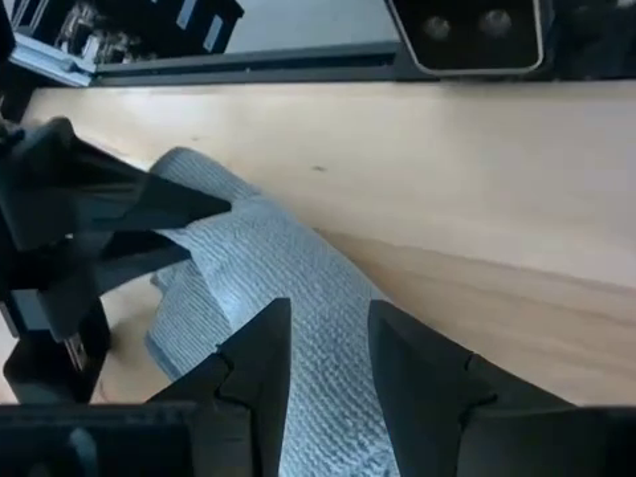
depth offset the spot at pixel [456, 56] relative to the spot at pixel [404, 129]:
-26 mm
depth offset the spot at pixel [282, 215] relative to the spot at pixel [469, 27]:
33 mm
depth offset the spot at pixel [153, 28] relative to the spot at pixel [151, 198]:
317 mm
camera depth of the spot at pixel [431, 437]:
70 mm
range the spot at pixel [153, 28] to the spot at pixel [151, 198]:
409 mm
